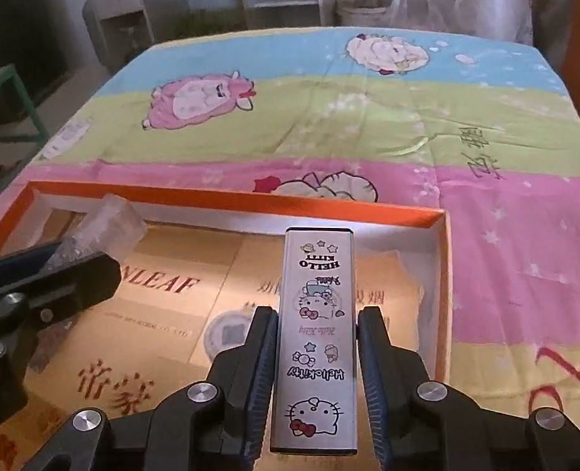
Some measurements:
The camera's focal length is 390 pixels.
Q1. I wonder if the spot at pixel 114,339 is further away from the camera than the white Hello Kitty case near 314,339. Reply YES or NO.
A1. YES

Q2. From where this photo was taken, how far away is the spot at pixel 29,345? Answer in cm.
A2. 9.6 cm

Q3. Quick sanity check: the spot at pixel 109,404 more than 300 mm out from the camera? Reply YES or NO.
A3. NO

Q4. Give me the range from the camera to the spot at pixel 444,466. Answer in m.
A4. 0.057 m

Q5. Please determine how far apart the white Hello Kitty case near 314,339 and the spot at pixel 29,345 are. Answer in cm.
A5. 9.0 cm

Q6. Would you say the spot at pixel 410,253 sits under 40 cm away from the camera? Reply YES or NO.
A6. YES

